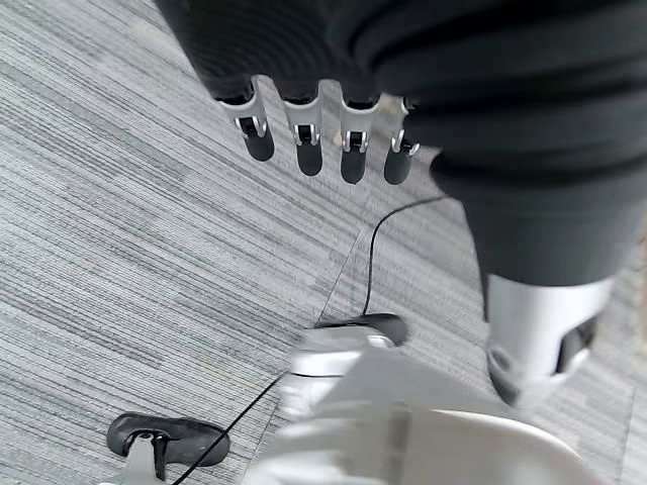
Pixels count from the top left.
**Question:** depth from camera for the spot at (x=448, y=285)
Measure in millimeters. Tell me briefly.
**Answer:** Its depth is about 747mm.

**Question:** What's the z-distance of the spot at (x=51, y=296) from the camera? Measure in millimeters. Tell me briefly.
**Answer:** About 508mm from the camera.

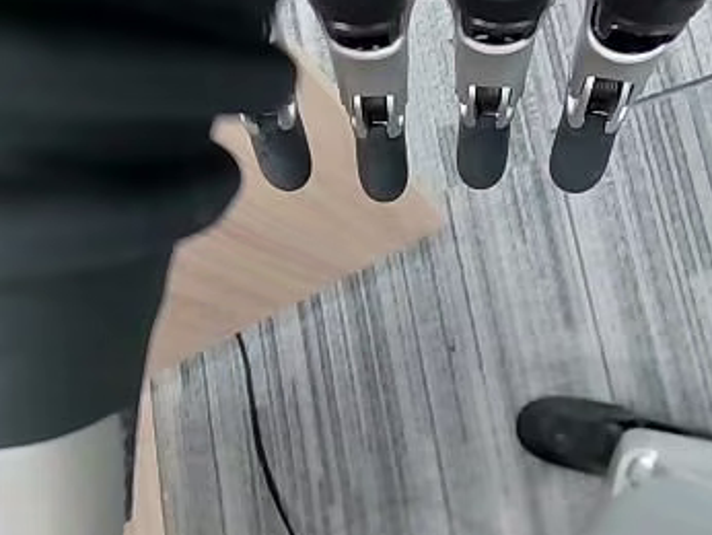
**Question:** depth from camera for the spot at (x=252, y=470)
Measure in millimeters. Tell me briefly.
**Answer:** Its depth is about 712mm.

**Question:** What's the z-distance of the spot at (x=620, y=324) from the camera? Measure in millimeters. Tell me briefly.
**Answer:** About 604mm from the camera.

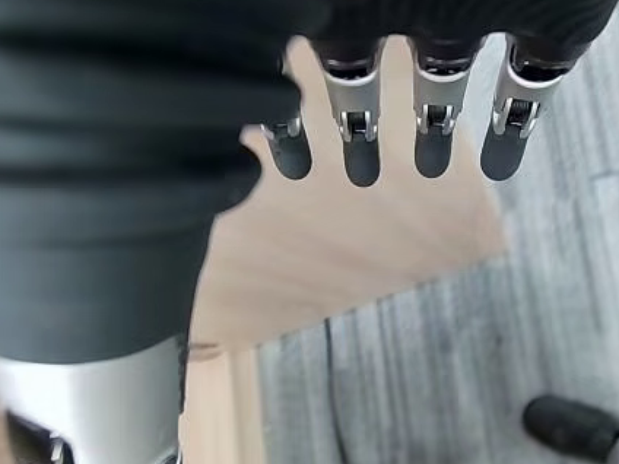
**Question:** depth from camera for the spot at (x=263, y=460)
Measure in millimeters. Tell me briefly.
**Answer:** Its depth is about 683mm.

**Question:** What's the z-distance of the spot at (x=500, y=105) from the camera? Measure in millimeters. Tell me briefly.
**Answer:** About 140mm from the camera.

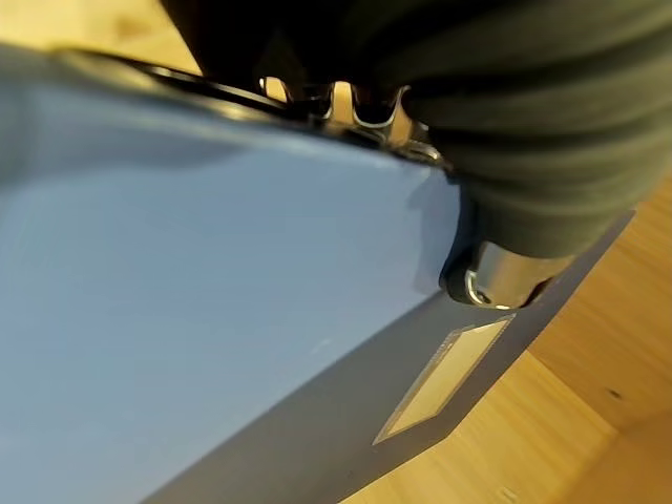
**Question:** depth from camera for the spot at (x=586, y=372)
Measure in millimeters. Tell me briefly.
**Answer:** Its depth is about 390mm.

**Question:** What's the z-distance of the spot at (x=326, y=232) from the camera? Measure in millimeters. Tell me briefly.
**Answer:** About 68mm from the camera.

